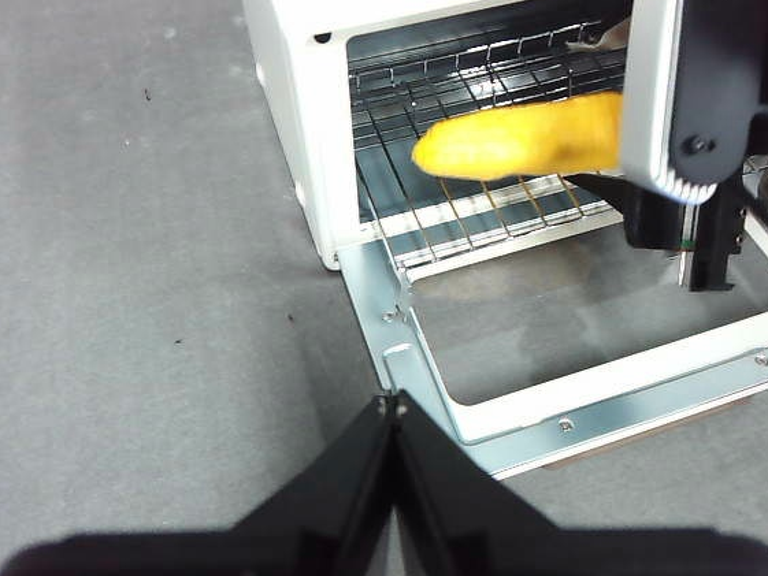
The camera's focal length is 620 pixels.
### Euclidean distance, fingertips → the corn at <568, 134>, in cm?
The distance from the fingertips to the corn at <568, 134> is 18.4 cm.

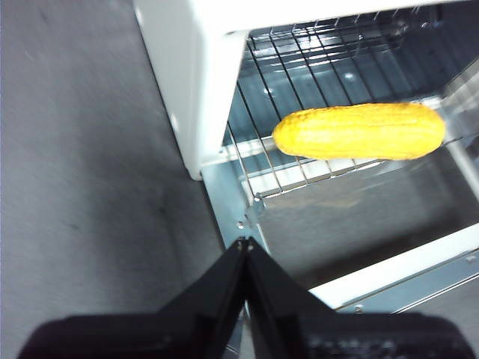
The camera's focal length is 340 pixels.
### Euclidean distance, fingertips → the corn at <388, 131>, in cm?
The distance from the fingertips to the corn at <388, 131> is 18.8 cm.

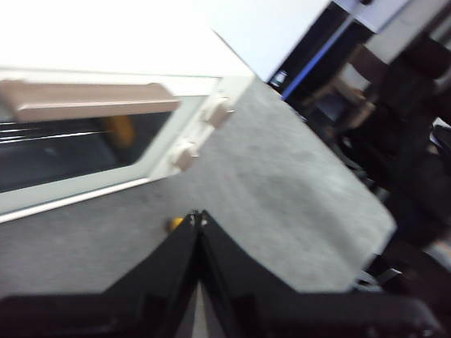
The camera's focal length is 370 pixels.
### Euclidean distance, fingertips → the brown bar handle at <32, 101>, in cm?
The distance from the fingertips to the brown bar handle at <32, 101> is 13.3 cm.

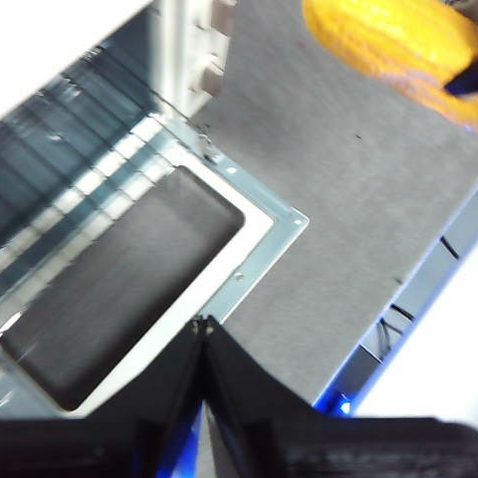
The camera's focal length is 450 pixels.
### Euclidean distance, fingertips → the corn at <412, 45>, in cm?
The distance from the fingertips to the corn at <412, 45> is 15.5 cm.

